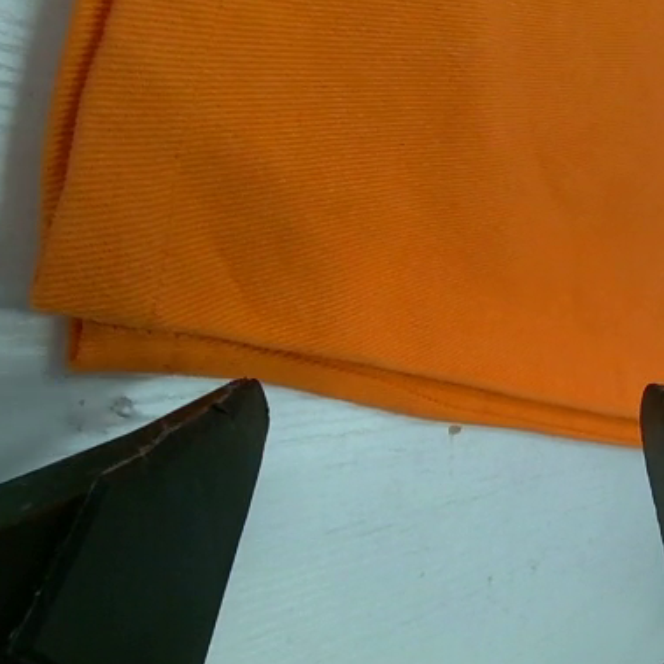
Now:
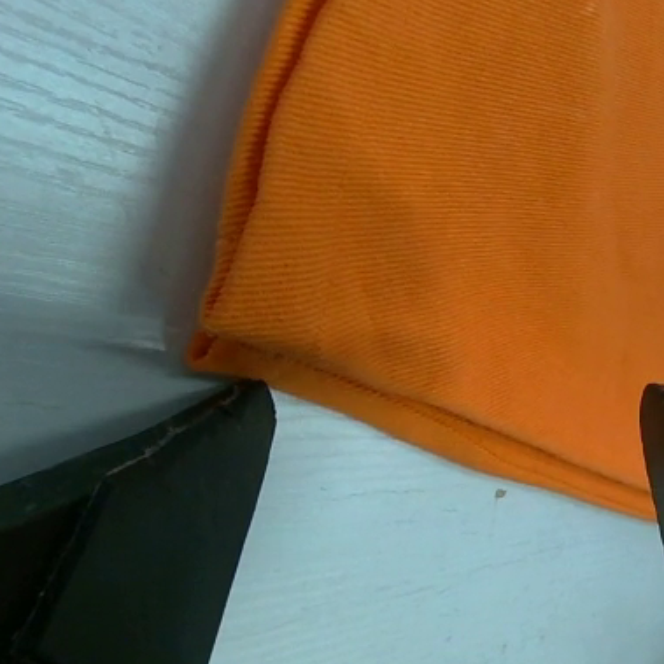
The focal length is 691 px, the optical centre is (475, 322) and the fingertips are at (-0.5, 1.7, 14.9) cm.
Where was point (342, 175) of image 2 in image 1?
[177, 146]
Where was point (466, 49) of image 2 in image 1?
out of view
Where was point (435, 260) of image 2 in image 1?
[312, 216]
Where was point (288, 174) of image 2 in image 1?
[102, 153]
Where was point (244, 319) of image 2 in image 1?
[69, 297]
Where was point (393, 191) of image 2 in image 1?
[248, 154]
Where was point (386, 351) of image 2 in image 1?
[257, 311]
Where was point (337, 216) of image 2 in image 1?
[172, 187]
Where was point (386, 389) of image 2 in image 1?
[271, 347]
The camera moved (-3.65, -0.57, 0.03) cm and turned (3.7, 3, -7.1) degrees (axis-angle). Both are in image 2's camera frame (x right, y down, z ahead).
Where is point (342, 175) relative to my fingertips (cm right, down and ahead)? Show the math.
Match in image 1: (177, 146)
Lens distortion: small
Corrected for the turn = (177, 146) rotated by (-3.7, -3, 7.1) degrees = (160, 151)
Parallax in x = 160 - 342 = -182 px
Pixels from centre = 160 - 475 = -315 px
Depth = (focal length * move right - pixels from centre * move ahead) / parallax = (691 * (-3.65) - (-315) * 0.03) / (-182) = (-2522.15 - (-9.45)) / (-182) = -2512.7 / (-182) = 13.8 cm
Right of the camera = (x - centre x) * depth / focal length = (342 - 475) * 13.8 / 691 = -2.7 cm
Down from the camera = (y - centre y) * depth / focal length = (175 - 322) * 13.8 / 691 = -2.9 cm
From the fingertips = (right, down, depth) - fingertips = (-2.7, -2.9, 13.8) - (-0.5, 1.7, 14.9) = (-2.2, -4.6, -1.1) cm
Between the fingers? no
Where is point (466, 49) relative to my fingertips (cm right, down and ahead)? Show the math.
Match in image 1: out of view, so can't triangulate
Depth by eye: about 16.4 cm
Right of the camera = (x - centre x) * depth / focal length = (466 - 475) * 16.4 / 691 = -0.2 cm
Down from the camera = (y - centre y) * depth / focal length = (49 - 322) * 16.4 / 691 = -6.5 cm
From the fingertips = (right, down, depth) - fingertips = (-0.2, -6.5, 16.4) - (-0.5, 1.7, 14.9) = (0.3, -8.2, 1.5) cm
Between the fingers? no
